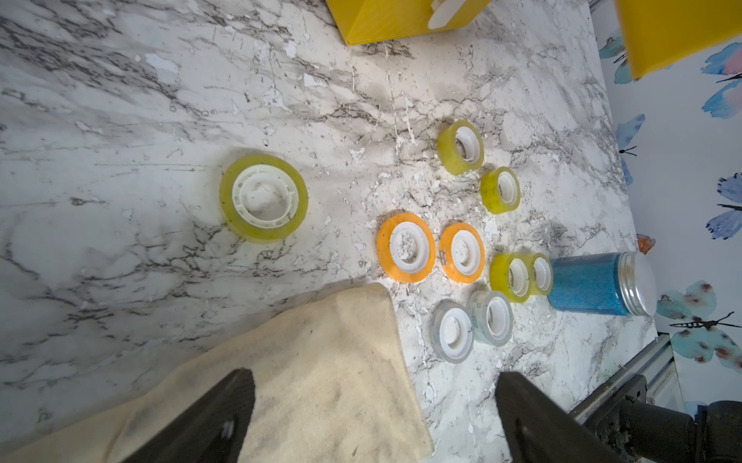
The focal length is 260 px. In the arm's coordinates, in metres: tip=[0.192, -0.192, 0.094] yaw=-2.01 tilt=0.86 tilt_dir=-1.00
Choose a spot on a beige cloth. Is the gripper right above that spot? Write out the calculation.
Beige cloth: at (336, 401)
Spot straight below the gripper: (309, 350)
Gap right in the picture: about 0.020 m
Gap up in the picture: about -0.030 m
Picture right, in the arm's axes = (cos(yaw), sin(yaw)) = (cos(-2.01), sin(-2.01)) = (-0.425, -0.905)
Picture up, in the arm's axes = (-sin(yaw), cos(yaw)) = (0.905, -0.425)
Move = gap right * picture right + gap up * picture up = 0.020 * (-0.425, -0.905) + (-0.030) * (0.905, -0.425) = (-0.036, -0.005) m
New position = tip + move = (0.192, -0.192) + (-0.036, -0.005) = (0.156, -0.197) m
Length of the move = sqrt((-0.036)^2 + (-0.005)^2) = 0.036 m
Lined up (within 0.02 m)? 0.036 >= 0.02, so no
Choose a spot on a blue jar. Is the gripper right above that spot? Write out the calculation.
Blue jar: at (601, 283)
Spot straight below the gripper: (309, 350)
Gap right in the picture: about 0.291 m
Gap up in the picture: about 0.043 m
Picture right, in the arm's axes = (cos(yaw), sin(yaw)) = (cos(-2.01), sin(-2.01)) = (-0.425, -0.905)
Picture up, in the arm's axes = (-sin(yaw), cos(yaw)) = (0.905, -0.425)
Move = gap right * picture right + gap up * picture up = 0.291 * (-0.425, -0.905) + 0.043 * (0.905, -0.425) = (-0.085, -0.282) m
New position = tip + move = (0.192, -0.192) + (-0.085, -0.282) = (0.107, -0.474) m
Length of the move = sqrt((-0.085)^2 + (-0.282)^2) = 0.295 m
Lined up (within 0.02 m)? 0.295 >= 0.02, so no
